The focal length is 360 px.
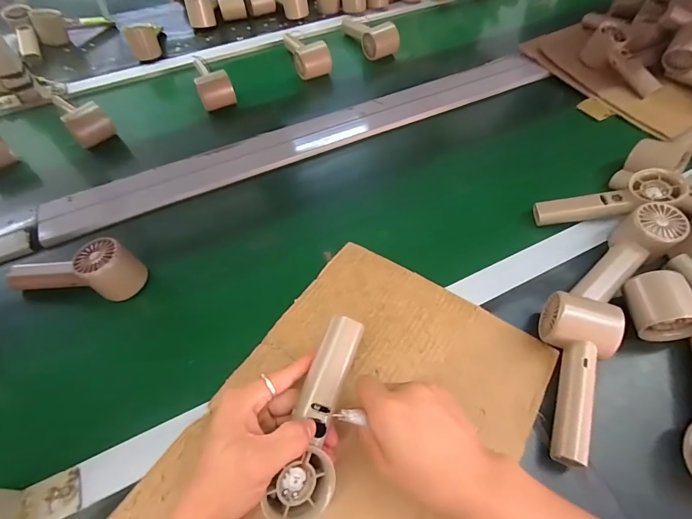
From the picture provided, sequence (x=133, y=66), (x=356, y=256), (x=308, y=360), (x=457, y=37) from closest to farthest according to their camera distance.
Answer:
(x=308, y=360) → (x=356, y=256) → (x=133, y=66) → (x=457, y=37)

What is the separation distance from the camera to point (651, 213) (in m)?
0.402

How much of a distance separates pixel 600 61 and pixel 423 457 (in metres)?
0.718

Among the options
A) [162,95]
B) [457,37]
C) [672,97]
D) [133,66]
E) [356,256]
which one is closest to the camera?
[356,256]

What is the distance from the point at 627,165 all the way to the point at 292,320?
19.71 inches

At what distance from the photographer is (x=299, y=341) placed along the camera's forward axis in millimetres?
398

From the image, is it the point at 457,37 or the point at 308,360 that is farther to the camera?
the point at 457,37

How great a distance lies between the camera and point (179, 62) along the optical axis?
74.9cm

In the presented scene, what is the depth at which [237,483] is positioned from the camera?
0.803 ft

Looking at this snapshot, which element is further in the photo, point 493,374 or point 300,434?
point 493,374

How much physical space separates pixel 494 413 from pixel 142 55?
860 mm

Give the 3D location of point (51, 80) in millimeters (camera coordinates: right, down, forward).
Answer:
(-570, -346, 698)

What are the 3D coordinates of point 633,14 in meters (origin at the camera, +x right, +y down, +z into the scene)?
(0.545, -0.465, 0.683)

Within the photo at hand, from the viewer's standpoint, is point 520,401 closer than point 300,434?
No

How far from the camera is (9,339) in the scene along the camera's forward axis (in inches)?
16.57

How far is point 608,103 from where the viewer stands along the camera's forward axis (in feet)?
1.990

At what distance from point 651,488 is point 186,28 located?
42.74 inches

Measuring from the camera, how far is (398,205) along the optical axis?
613 millimetres

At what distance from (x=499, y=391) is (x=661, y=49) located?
683mm

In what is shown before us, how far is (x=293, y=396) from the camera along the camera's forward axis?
12.50 inches

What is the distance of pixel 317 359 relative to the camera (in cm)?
30.8

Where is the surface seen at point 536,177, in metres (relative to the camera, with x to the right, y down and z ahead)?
(0.299, -0.129, 0.566)

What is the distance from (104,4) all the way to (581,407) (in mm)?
2914
